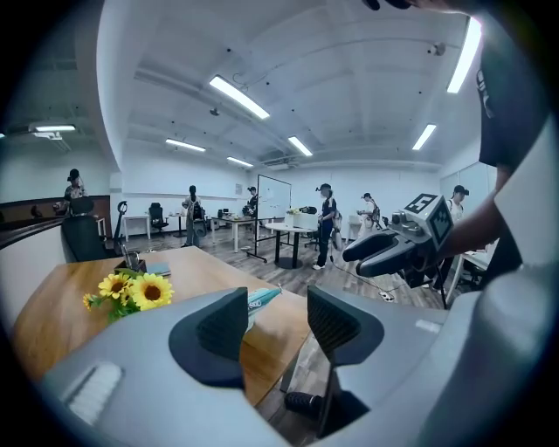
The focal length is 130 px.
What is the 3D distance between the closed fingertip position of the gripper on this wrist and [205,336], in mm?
76

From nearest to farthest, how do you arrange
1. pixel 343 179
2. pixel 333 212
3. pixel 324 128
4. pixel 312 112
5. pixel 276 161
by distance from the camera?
pixel 333 212 < pixel 312 112 < pixel 324 128 < pixel 343 179 < pixel 276 161

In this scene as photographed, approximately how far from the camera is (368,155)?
3.72m

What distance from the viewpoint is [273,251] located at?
3.21 m

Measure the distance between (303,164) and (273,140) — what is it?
1.58 metres

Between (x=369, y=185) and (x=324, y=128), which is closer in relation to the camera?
(x=324, y=128)

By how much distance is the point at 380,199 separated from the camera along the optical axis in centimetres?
366.7

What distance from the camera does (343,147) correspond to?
12.693 feet

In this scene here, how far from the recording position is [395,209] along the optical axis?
3387 millimetres

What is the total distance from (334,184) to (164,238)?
6.17 meters

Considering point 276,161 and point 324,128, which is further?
point 276,161

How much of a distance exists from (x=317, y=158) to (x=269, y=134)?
2114 millimetres

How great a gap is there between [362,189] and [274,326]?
4.90 m

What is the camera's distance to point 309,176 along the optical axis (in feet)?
16.72

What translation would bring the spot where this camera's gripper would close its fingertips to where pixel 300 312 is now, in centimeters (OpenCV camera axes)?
(5.8, 23.6, 26.6)

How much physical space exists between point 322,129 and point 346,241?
3.71 metres

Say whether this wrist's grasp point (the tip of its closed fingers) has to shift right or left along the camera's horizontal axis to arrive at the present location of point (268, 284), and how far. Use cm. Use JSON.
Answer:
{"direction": "left", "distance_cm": 5.5}

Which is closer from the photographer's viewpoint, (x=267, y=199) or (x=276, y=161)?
(x=267, y=199)

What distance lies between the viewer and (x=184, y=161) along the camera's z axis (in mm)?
4205

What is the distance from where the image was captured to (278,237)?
102.79 inches

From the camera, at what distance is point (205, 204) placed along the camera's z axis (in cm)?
515.8

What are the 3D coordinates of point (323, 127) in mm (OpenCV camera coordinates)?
(1325, -2864, 3348)

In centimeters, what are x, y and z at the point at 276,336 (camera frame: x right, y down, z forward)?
(-0.8, 29.5, 27.8)

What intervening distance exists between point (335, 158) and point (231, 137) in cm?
383.9

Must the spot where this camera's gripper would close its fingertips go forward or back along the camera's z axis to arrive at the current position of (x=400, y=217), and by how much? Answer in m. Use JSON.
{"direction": "forward", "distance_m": 0.076}

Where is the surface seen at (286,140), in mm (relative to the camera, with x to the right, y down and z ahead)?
(259, -2863, 4156)

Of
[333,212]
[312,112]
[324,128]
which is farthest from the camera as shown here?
[324,128]
